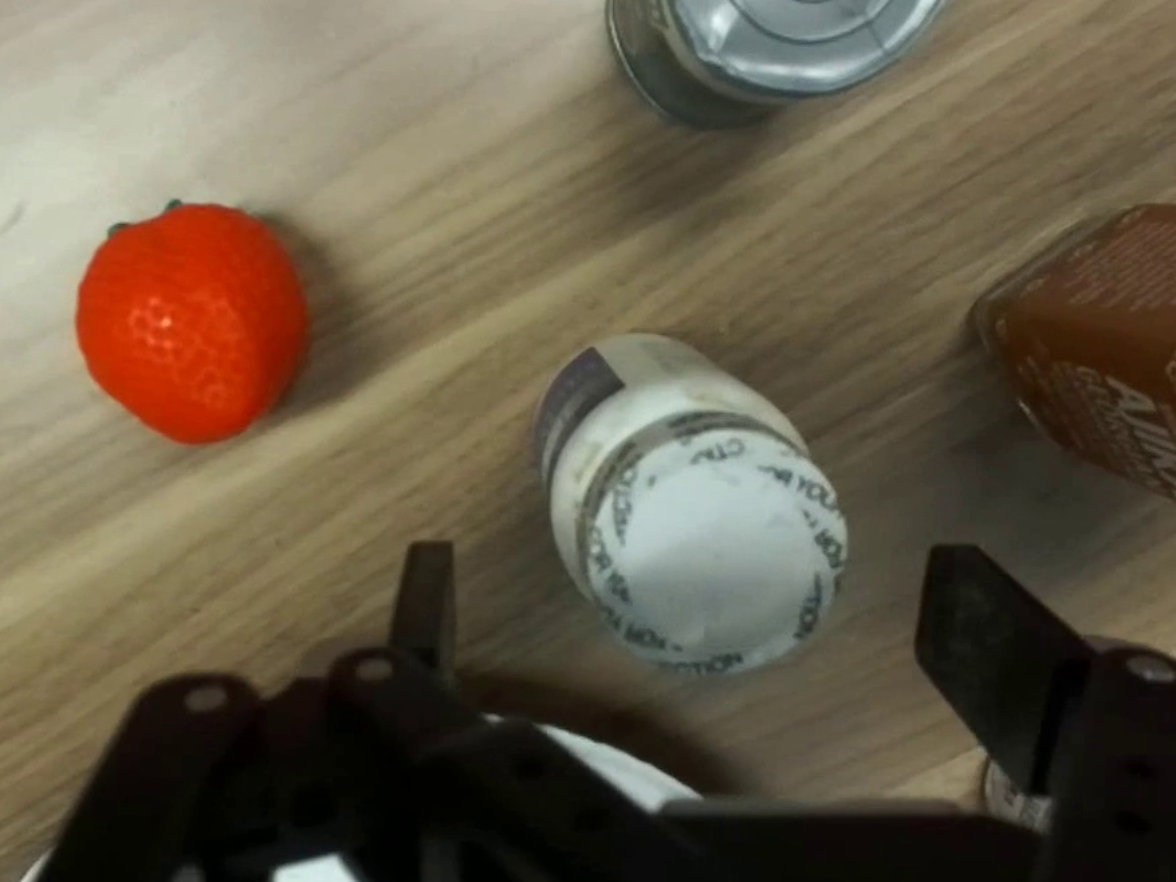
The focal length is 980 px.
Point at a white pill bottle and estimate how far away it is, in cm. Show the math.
Location: (712, 558)
Endpoints: (580, 593), (786, 415)
Span in pixels = √((786 - 580)² + (593 - 415)²) = 272 px
Real span ≈ 4.4 cm
Distance from the camera = focal length × real span / span in pixels = 980 × 4.4 / 272 = 15.9 cm
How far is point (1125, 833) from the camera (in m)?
0.084
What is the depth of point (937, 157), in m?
0.215
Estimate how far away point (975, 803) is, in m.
0.256
